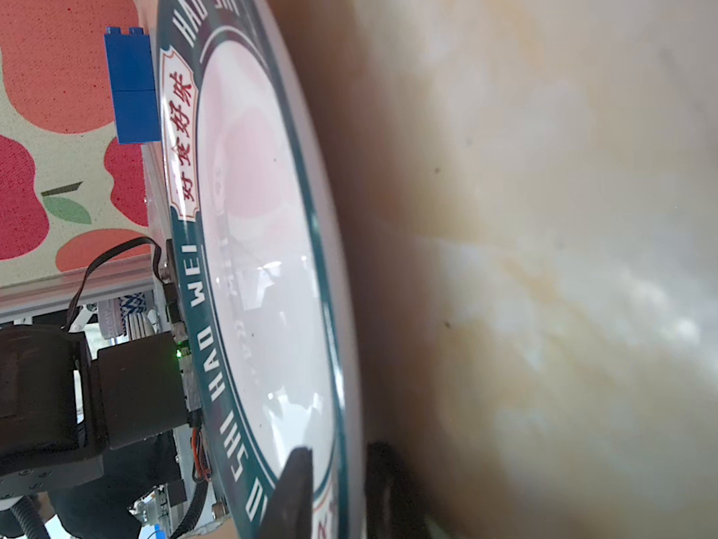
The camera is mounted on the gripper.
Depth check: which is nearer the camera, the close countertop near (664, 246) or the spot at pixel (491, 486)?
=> the close countertop near (664, 246)
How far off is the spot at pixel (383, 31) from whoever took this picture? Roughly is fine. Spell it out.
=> seven centimetres
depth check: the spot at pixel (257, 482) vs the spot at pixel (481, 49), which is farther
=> the spot at pixel (257, 482)
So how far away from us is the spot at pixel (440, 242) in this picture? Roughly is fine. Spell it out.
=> seven centimetres
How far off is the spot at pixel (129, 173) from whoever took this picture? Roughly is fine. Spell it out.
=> fifty-five centimetres
